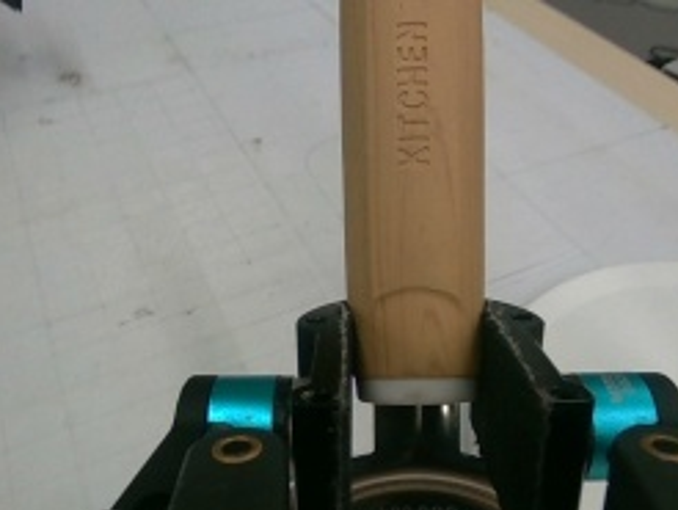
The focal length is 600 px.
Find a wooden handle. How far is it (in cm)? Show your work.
Position in the image: (412, 39)
Endpoints: (345, 203), (480, 201)
Span in pixels = √((480 - 345)² + (203 - 201)²) = 135 px
True span ≈ 2.3 cm
Distance = focal length · true span / span in pixels = 600 · 2.3 / 135 = 10.2 cm
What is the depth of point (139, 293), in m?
0.28
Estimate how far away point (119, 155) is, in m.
0.35
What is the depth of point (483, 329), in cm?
10.3
